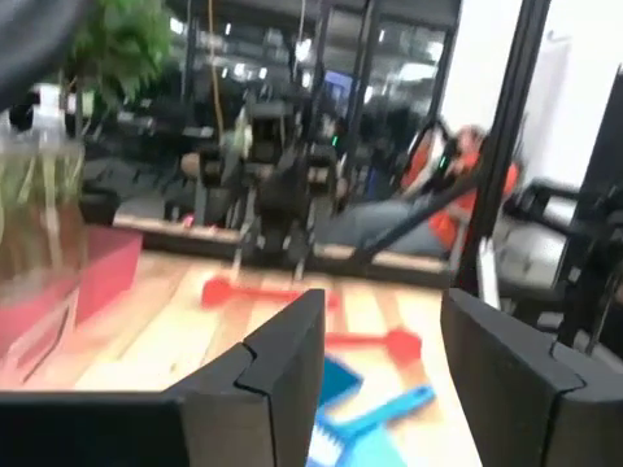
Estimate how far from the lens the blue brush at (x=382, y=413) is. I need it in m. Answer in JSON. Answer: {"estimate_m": 0.386}
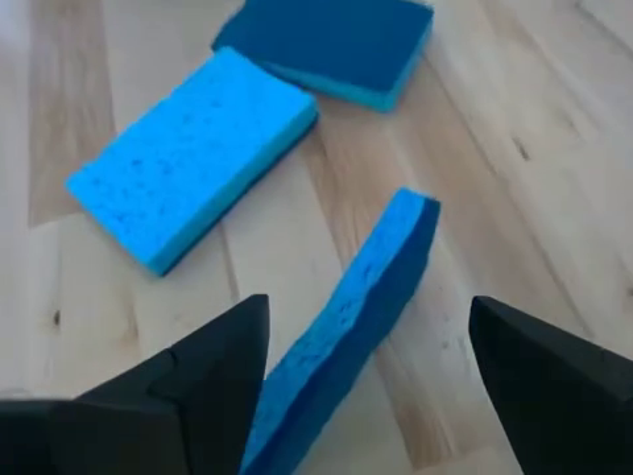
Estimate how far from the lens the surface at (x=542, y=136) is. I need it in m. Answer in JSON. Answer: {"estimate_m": 0.201}
